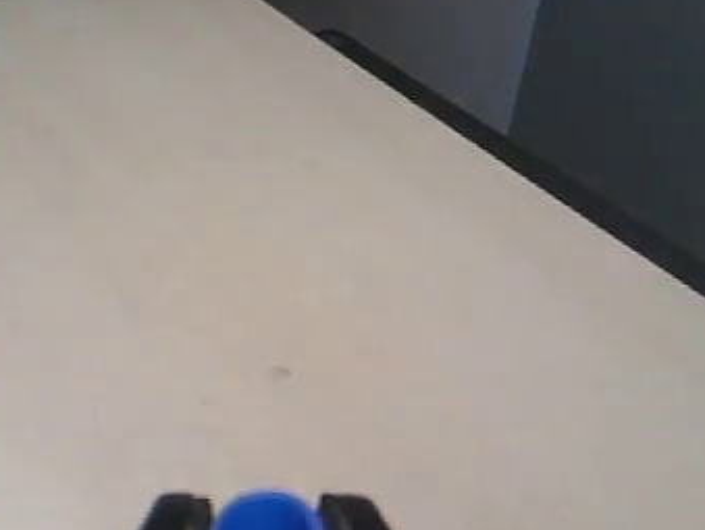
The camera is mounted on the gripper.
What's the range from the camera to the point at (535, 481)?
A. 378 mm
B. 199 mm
A.
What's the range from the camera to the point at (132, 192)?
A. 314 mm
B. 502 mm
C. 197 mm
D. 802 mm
B.
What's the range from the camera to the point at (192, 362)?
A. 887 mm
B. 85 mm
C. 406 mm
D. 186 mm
C.
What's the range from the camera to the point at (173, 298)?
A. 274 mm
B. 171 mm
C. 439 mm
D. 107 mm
C.
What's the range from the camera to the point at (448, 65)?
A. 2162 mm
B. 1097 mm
B.
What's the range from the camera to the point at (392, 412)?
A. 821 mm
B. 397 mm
B.
